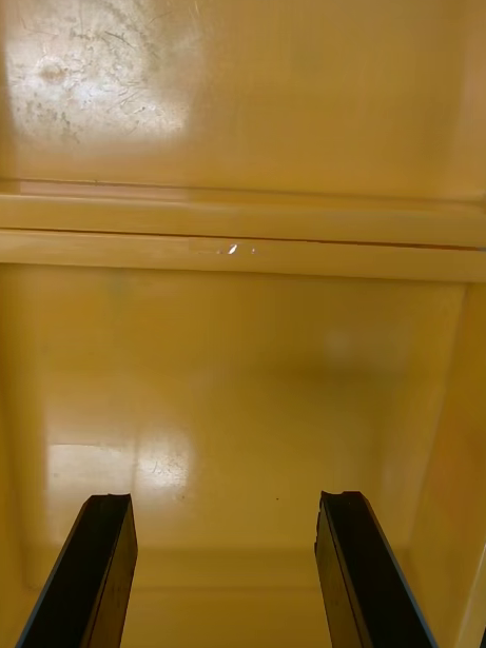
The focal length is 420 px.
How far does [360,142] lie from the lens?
0.235 meters

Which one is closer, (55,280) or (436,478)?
(55,280)

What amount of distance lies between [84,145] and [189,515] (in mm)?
262

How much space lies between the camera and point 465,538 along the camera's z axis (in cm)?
27.4

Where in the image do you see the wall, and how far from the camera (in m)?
(240,242), 0.185 m

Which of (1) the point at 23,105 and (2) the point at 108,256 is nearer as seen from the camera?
(2) the point at 108,256

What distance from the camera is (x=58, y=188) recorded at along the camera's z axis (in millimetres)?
225

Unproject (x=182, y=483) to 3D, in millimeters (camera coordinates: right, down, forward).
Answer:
(-44, 115, 301)

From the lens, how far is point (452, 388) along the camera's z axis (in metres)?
0.287

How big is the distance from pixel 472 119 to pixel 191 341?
212mm

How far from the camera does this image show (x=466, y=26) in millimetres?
220

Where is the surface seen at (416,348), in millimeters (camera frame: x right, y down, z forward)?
(116, 16, 281)

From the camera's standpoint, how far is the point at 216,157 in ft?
0.762

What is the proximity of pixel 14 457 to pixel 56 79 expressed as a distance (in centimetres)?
24.4

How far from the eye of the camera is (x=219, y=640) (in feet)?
1.045

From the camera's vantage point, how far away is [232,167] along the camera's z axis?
234mm

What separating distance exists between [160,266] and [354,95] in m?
0.148

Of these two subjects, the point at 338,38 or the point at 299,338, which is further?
the point at 299,338
